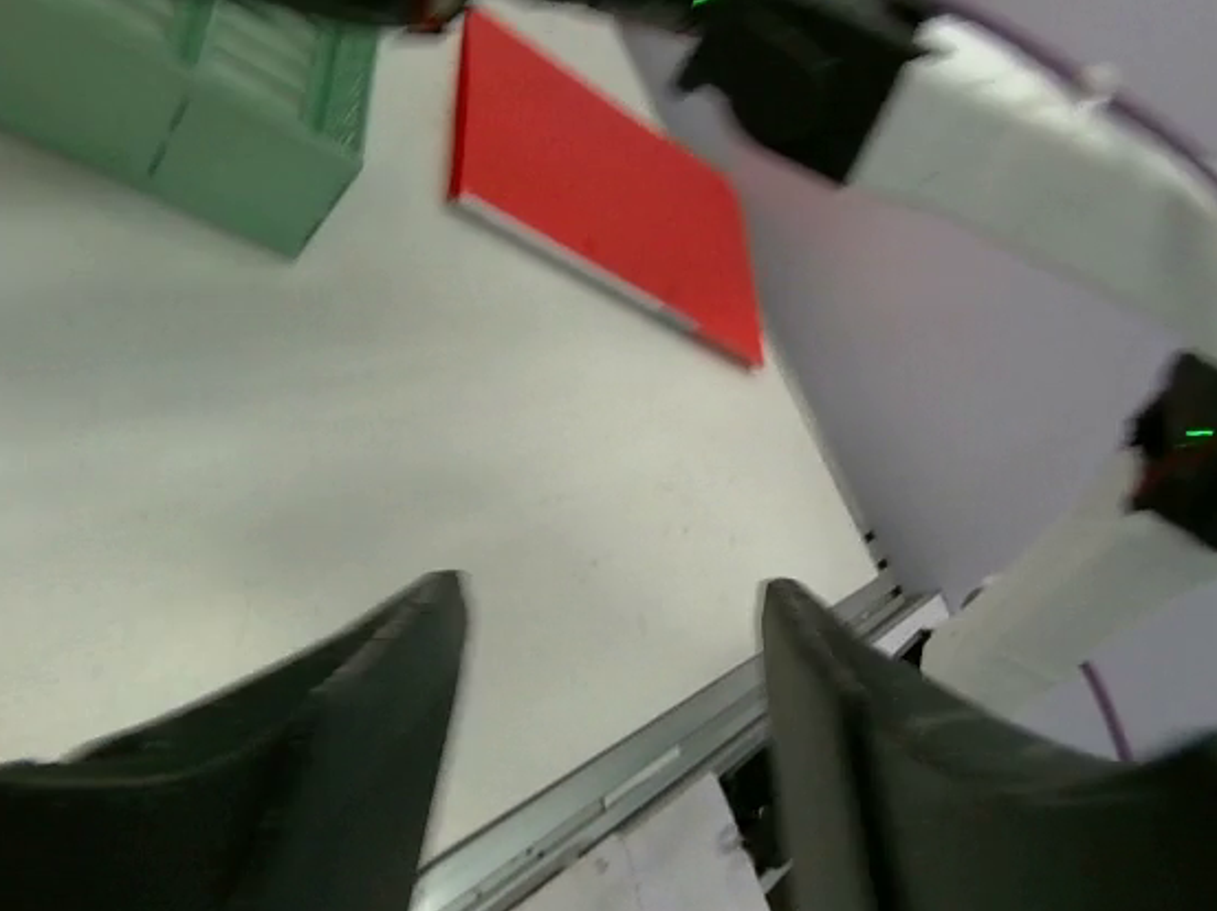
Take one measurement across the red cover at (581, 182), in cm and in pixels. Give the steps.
True size: about 30.8 cm
Opposite edges: (459, 98), (757, 305)
Size in pixels = sqrt((757 - 459)^2 + (305 - 98)^2) = 363 px
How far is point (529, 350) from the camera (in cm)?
58.5
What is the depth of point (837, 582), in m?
0.73
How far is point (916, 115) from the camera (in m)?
0.29
